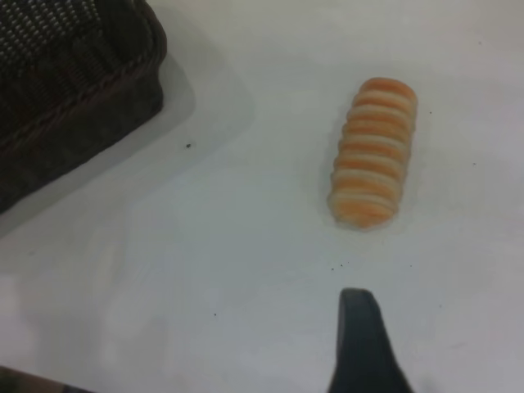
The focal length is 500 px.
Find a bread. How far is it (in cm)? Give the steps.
Location: (373, 151)
Endpoints: (358, 228), (387, 78)
Size in pixels = √((387 − 358)² + (228 − 78)²) = 153 px
Physical size ≈ 14.4 cm
Depth = focal length × physical size / size in pixels = 500 × 14.4 / 153 = 47.1 cm
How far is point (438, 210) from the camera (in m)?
0.456
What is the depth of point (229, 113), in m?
0.523
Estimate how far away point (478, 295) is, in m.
0.424
